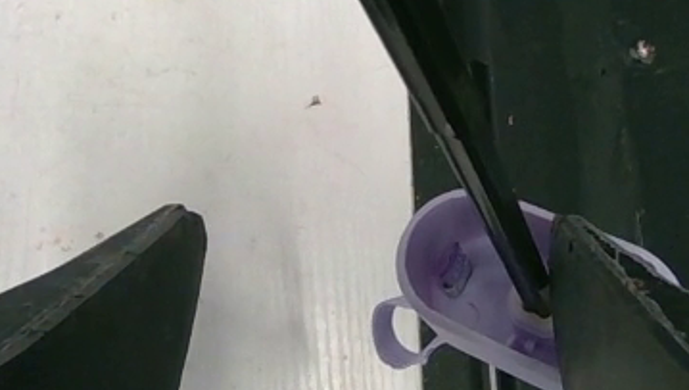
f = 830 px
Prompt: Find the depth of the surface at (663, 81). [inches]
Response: Approximately 14.1 inches.

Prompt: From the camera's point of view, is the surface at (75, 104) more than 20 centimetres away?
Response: yes

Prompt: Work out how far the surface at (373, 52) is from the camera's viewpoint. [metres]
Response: Close to 0.324 metres.

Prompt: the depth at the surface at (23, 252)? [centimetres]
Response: It's 27.7 centimetres away.

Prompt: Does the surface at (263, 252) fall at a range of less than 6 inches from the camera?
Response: no

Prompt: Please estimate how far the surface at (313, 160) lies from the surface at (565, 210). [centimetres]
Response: It comes to 10.4 centimetres.

